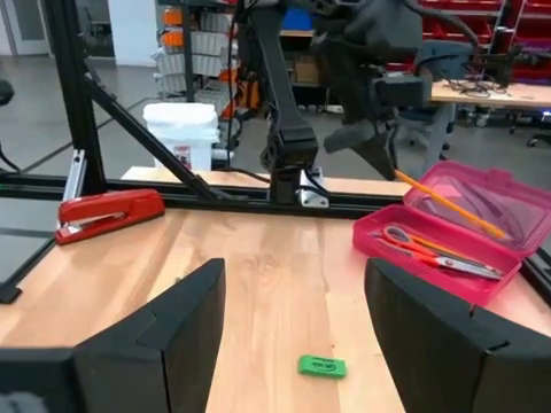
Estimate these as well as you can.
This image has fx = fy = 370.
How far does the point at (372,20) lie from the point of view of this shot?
1.3 ft
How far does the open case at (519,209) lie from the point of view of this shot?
2.1 ft
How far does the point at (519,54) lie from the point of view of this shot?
8.6 ft
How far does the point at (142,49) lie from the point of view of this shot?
16.0 ft
